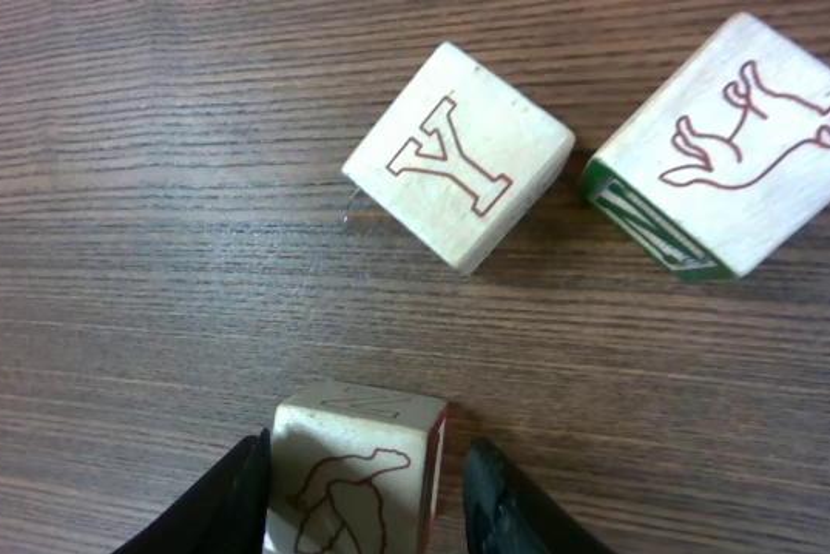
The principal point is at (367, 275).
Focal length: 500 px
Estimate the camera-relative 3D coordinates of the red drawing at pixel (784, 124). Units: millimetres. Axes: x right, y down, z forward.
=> [63, -23, 74]
